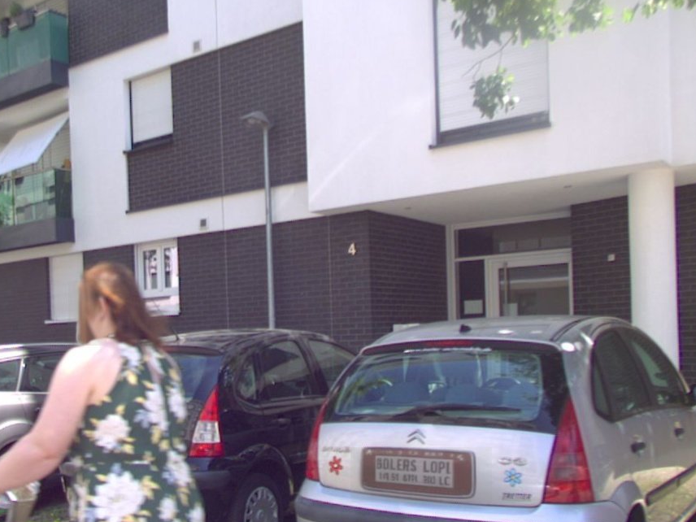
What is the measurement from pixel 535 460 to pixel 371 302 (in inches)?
317

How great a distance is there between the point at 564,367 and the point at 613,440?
722 mm

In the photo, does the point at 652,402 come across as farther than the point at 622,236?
No

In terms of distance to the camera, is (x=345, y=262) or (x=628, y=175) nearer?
(x=628, y=175)

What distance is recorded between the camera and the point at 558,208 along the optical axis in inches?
511

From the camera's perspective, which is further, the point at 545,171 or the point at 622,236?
the point at 622,236

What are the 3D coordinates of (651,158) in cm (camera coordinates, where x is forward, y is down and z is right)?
(962, -101, 314)

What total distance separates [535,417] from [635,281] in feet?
28.0

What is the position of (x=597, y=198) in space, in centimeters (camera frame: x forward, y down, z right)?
(1222, -79, 332)

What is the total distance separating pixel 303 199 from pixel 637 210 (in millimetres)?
4414

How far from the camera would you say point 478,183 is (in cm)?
1046

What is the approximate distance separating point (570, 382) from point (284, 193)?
8.33m

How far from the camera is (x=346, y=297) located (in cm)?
1185

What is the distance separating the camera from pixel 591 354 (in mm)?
4084

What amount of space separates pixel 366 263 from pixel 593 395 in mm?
7914

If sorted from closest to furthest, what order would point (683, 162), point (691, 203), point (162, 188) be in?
point (683, 162), point (691, 203), point (162, 188)

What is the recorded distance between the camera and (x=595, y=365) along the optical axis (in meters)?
4.03

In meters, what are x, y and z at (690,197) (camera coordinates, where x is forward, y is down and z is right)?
(11.30, -0.72, 4.16)

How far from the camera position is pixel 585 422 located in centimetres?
377

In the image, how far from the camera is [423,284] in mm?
13247

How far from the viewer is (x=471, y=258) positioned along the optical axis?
544 inches

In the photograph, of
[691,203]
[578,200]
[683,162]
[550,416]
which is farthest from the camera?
[578,200]

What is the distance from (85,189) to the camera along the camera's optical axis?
47.8 ft
